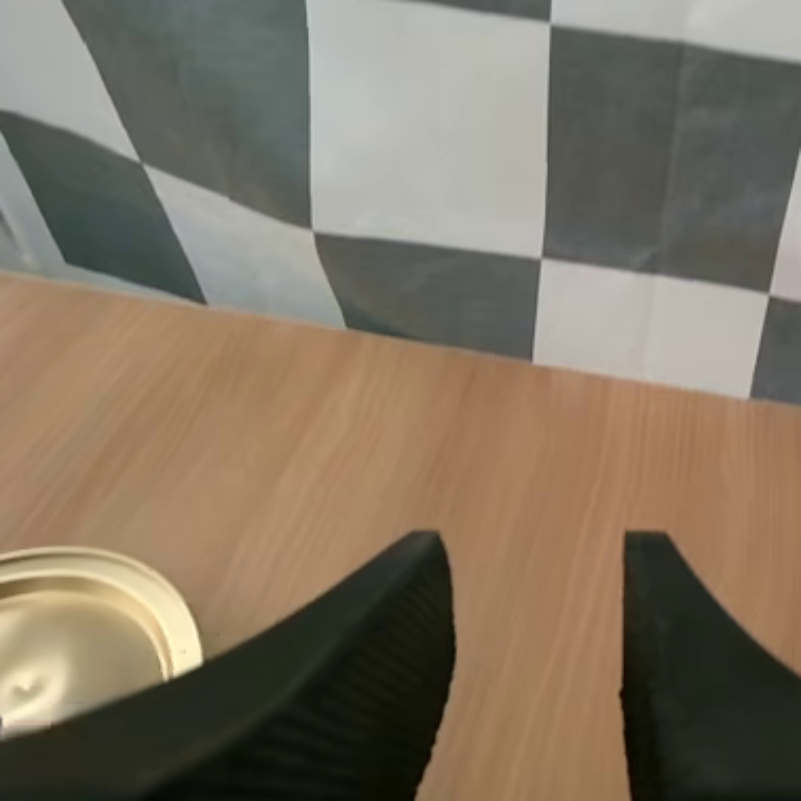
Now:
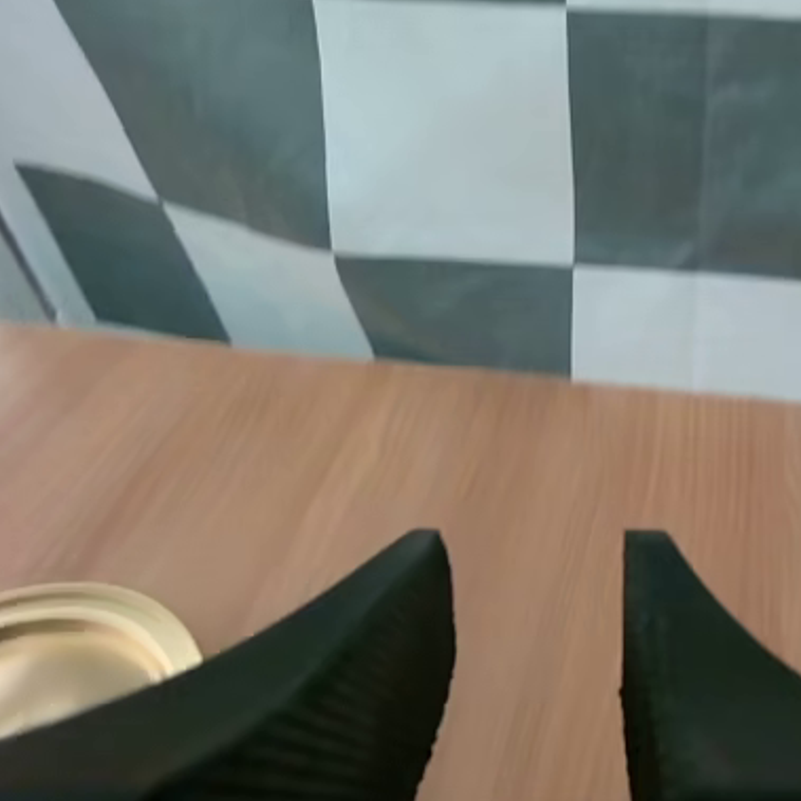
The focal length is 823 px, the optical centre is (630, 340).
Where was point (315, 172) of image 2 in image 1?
[299, 152]
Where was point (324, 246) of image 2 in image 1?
[304, 222]
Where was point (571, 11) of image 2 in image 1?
[555, 27]
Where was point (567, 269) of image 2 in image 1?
[535, 261]
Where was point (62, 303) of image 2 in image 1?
[32, 245]
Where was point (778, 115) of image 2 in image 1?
[741, 141]
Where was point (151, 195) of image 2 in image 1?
[131, 155]
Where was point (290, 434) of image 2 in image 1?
[265, 400]
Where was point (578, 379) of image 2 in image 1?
[538, 363]
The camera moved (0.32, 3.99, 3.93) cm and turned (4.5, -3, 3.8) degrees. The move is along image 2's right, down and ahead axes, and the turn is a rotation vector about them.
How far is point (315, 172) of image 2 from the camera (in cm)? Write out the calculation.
Match in image 1: (299, 152)
Lens distortion: small
Corrected for the turn = (299, 152) rotated by (-4.5, 3, -3.8) degrees = (343, 242)
Disparity in y = 242 - 172 = 70 px
Pixels from centre = 242 - 340 = -98 px
Depth = (focal length * move down - pixels from centre * move ahead) / disparity = (823 * 3.99 - (-98) * 3.93) / 70 = (3283.77 - (-385.14)) / 70 = 3668.91 / 70 = 52.4 cm
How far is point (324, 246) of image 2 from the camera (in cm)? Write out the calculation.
Match in image 1: (304, 222)
Lens distortion: small
Corrected for the turn = (304, 222) rotated by (-4.5, 3, -3.8) degrees = (350, 309)
Disparity in y = 309 - 246 = 63 px
Pixels from centre = 309 - 340 = -31 px
Depth = (focal length * move down - pixels from centre * move ahead) / disparity = (823 * 3.99 - (-31) * 3.93) / 63 = (3283.77 - (-121.83)) / 63 = 3405.6 / 63 = 54.1 cm
